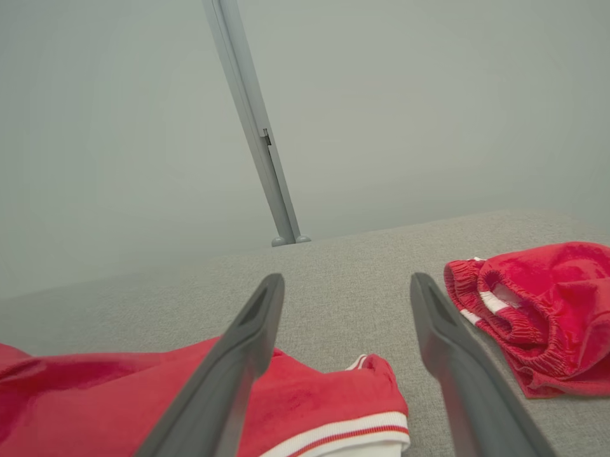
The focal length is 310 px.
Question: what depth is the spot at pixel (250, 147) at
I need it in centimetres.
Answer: 74.1 cm

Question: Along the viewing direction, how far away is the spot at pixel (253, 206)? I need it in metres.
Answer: 0.806 m

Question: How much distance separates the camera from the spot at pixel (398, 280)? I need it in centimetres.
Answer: 32.8 cm

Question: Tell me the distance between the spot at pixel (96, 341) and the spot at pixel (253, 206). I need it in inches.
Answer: 19.3 in

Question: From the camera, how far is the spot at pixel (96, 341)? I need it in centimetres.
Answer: 36.2 cm

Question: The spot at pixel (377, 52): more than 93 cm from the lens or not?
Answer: no

